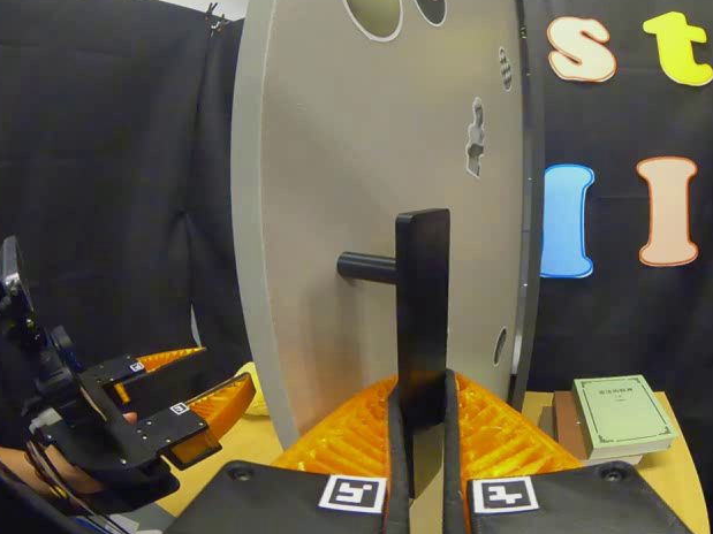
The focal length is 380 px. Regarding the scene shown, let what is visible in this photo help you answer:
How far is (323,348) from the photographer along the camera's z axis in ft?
0.363

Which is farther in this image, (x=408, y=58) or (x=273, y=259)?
(x=408, y=58)

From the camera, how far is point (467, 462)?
79 mm

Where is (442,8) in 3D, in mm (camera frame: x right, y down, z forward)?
(38, -150, 141)

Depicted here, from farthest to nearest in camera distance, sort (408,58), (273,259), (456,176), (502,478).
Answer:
(456,176), (408,58), (273,259), (502,478)

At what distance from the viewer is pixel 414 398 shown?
4.24 inches

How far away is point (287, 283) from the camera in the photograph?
9.7 centimetres

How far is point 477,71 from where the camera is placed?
185 millimetres

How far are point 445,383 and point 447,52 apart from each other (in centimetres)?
17.4

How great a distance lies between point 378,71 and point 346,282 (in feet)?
0.276

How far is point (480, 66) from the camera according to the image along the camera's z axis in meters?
0.187

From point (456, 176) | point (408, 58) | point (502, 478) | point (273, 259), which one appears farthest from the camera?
point (456, 176)

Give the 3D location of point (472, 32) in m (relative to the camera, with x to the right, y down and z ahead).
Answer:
(0.065, -0.162, 0.174)

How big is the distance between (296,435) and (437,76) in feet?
0.575

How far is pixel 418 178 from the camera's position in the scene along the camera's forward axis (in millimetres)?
146

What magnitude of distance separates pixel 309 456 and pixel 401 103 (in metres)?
0.139

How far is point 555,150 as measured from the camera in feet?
2.047

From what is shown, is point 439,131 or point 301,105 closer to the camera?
point 301,105

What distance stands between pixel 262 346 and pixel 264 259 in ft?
0.095

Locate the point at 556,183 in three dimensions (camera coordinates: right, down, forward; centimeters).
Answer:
(39.1, -18.2, 62.9)

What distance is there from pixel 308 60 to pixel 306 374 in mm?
102

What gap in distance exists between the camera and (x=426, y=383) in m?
0.113

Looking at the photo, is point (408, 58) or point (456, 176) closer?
point (408, 58)
